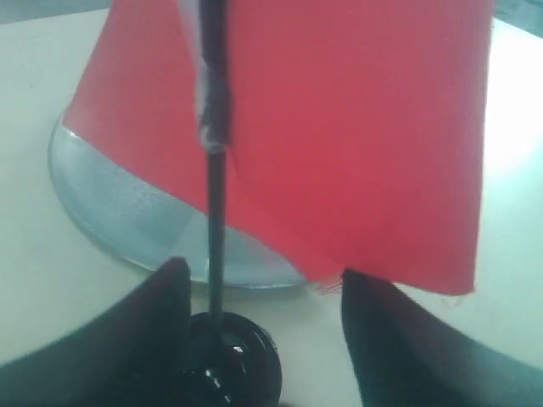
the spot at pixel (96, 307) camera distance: 24.1 centimetres
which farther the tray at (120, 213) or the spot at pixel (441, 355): The tray at (120, 213)
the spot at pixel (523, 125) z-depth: 49.0 centimetres
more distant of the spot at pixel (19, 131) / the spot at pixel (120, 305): The spot at pixel (19, 131)
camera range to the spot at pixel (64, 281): 25.0 centimetres
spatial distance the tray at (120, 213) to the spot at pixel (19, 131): 13.4 centimetres
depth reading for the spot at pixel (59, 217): 28.6 centimetres
